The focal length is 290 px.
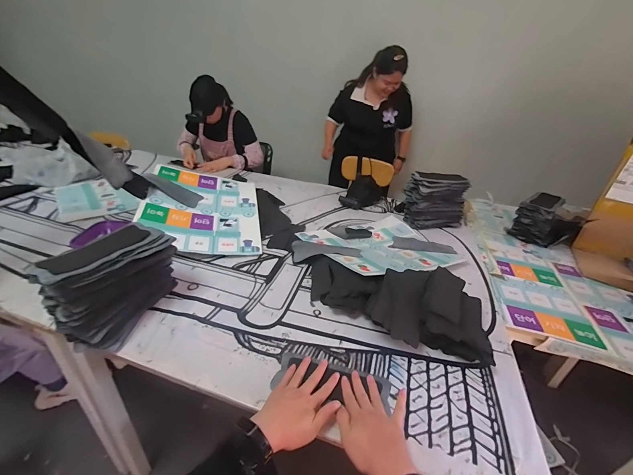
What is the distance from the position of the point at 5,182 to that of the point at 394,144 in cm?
232.2

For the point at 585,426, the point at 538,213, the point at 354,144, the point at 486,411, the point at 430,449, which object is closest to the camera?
the point at 430,449

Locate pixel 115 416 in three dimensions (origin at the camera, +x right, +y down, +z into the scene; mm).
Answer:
(-594, 529, 858)

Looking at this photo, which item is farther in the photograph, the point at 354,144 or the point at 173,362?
the point at 354,144

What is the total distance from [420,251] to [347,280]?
42.0 centimetres

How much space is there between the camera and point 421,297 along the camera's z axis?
2.254ft

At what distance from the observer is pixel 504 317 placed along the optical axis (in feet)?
2.623

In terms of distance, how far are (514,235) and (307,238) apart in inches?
36.93

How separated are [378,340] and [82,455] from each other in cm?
134.6

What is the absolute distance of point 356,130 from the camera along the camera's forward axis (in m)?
2.188

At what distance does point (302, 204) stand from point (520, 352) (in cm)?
156.0

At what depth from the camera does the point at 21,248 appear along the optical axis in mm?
1006

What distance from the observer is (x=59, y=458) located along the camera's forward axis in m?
1.178

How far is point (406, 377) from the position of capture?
2.018 ft

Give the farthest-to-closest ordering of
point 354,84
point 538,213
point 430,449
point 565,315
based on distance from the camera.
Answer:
1. point 354,84
2. point 538,213
3. point 565,315
4. point 430,449

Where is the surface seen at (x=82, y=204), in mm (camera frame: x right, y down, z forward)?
(-975, -138, 1206)

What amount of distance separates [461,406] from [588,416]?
1.401 m

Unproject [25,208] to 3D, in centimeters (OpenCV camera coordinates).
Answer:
(-122.5, -12.1, 121.9)

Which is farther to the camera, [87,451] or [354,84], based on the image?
[354,84]

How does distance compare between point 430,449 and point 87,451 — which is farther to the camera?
point 87,451

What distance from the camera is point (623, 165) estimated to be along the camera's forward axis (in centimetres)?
109.1

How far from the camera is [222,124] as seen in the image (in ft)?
5.842

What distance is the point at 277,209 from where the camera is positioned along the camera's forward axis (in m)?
1.212
